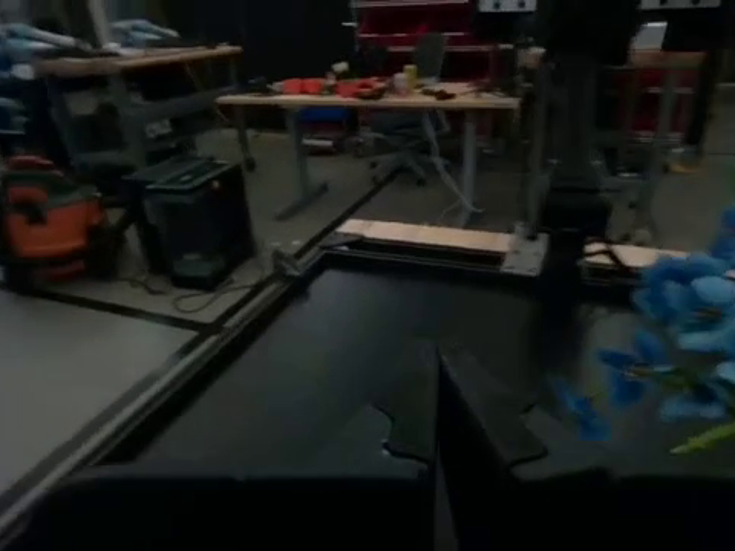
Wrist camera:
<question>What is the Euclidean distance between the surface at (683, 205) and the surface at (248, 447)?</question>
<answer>about 344 centimeters</answer>
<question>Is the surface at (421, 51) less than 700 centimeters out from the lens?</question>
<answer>yep</answer>
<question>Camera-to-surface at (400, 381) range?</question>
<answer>about 8 centimeters</answer>
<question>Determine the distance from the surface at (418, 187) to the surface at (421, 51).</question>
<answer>about 92 centimeters</answer>
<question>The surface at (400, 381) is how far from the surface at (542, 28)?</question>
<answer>about 34 centimeters</answer>
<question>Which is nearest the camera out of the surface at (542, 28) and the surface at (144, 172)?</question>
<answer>the surface at (542, 28)</answer>
